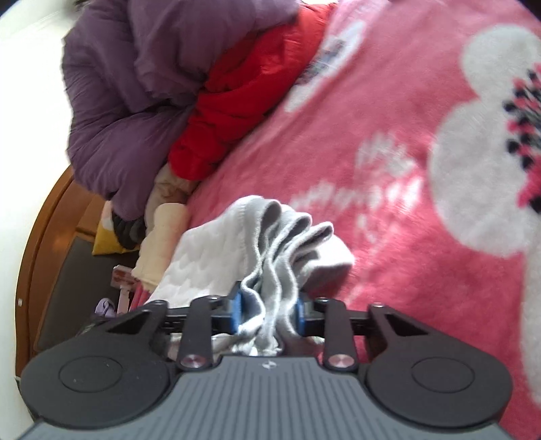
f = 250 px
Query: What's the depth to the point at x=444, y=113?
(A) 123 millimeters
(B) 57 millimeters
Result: (A) 123 millimeters
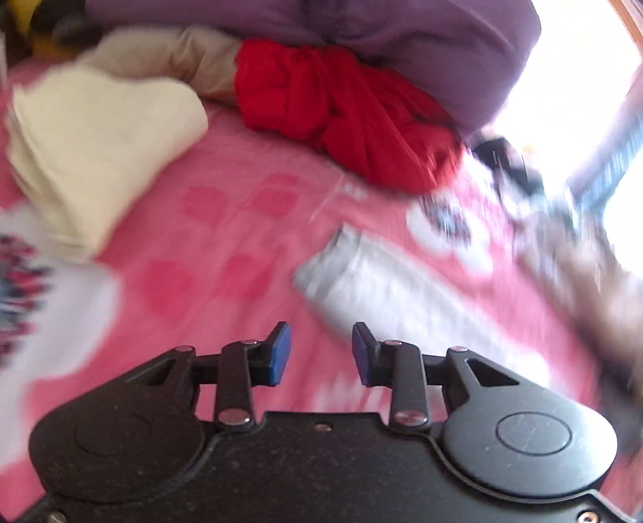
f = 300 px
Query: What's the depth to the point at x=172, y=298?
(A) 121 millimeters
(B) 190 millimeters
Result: (B) 190 millimeters
